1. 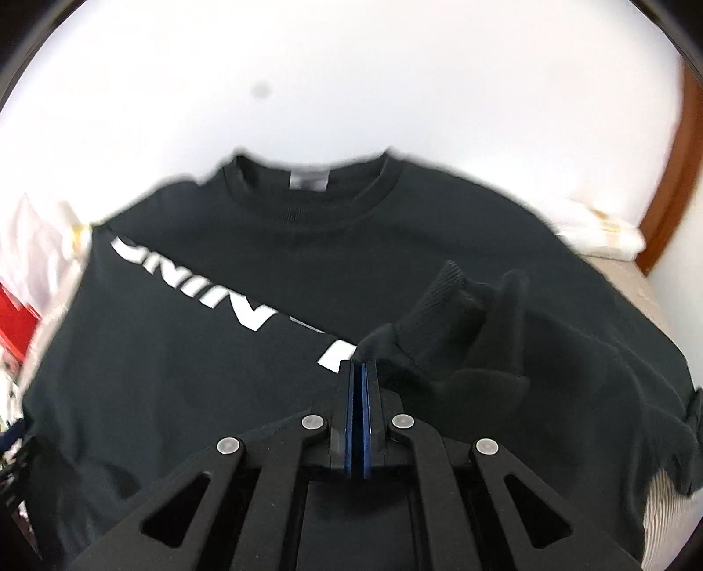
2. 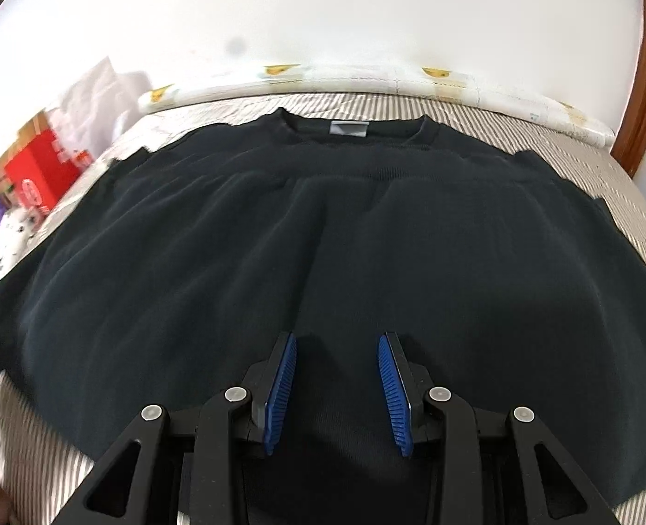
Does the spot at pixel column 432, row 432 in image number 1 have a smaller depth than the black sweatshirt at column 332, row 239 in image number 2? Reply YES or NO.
YES.
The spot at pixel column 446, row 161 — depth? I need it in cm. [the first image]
25.3
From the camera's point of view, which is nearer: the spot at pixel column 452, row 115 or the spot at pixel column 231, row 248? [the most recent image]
spot at pixel column 231, row 248
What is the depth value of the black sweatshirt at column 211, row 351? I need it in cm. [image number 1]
15.9
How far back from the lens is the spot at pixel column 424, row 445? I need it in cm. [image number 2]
6.1
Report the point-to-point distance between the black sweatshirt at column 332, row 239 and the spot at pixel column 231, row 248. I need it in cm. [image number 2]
6.2
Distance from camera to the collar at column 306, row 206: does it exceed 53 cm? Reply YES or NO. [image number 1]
NO.
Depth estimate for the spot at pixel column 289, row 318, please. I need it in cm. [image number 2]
13.6
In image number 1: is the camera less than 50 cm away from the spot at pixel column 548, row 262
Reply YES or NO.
YES.
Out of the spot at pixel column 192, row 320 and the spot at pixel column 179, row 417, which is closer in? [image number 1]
spot at pixel column 179, row 417
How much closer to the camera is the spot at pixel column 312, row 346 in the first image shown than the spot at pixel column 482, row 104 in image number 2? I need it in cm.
17.9
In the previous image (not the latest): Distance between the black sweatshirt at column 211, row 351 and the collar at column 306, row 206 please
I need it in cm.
13.9
